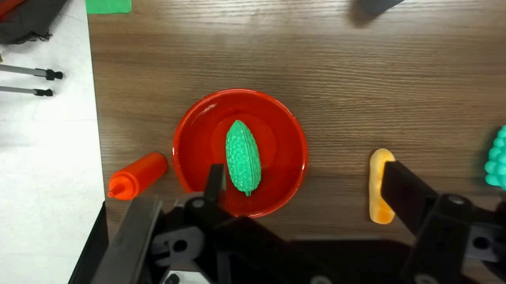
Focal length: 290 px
[request] Before I pick it up, is the red squeeze bottle wider than 2 centimeters?
[reply] yes
[request] How far away from the viewer does the bowl sit (centimeters)? Just the number.
[reply] 37.0
[request] Now find how far the red squeeze bottle at (144, 172) is from the bowl at (286, 148). Measure in centimeters. Just the number.
[reply] 17.5
[request] How far away does the red squeeze bottle sit from the point where this was shot (centimeters)? Just the number.
[reply] 34.4
